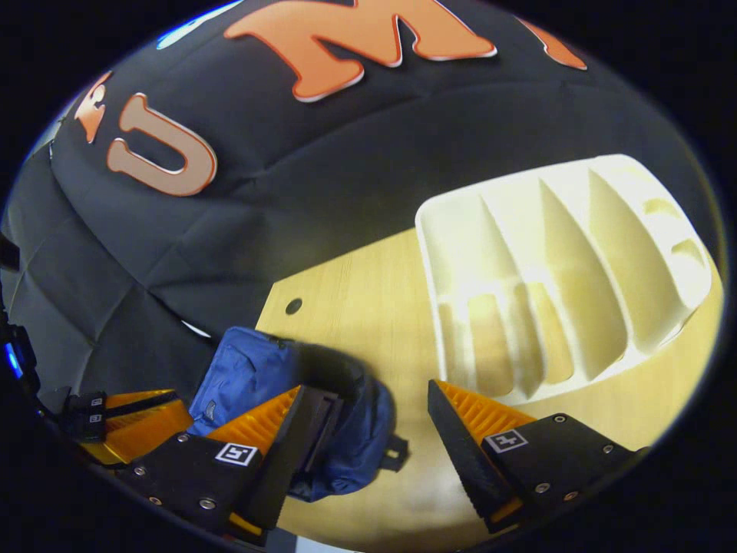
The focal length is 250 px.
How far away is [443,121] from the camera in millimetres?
321

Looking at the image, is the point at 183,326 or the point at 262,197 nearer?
the point at 262,197

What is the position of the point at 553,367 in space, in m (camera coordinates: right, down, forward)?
(0.243, 0.130, 0.231)

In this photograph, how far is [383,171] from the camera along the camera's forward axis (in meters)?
0.420

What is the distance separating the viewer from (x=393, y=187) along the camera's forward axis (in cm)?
45.6

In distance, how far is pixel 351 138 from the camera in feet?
1.165

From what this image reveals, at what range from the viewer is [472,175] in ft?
1.378

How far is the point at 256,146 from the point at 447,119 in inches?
13.09

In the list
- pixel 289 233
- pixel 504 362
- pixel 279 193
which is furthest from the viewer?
pixel 289 233

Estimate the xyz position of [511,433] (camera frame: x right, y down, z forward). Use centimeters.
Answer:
(5.8, 6.9, 6.5)

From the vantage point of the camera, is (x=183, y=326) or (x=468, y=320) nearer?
(x=468, y=320)

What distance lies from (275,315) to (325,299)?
0.168 meters

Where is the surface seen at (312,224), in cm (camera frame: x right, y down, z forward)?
(-12.6, -13.4, 53.8)

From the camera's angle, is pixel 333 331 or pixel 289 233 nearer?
pixel 333 331

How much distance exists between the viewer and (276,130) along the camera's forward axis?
325 mm

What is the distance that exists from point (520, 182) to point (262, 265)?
63.8 cm

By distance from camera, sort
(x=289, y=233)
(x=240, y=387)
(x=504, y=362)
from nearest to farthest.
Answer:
(x=504, y=362), (x=240, y=387), (x=289, y=233)

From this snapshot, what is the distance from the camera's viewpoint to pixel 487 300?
348mm

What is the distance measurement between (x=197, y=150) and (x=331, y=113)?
252 millimetres

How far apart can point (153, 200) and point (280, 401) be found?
63.4 cm

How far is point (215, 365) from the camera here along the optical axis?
39.0 centimetres

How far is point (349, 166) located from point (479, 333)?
1.254 feet

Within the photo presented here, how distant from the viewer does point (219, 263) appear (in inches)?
23.83
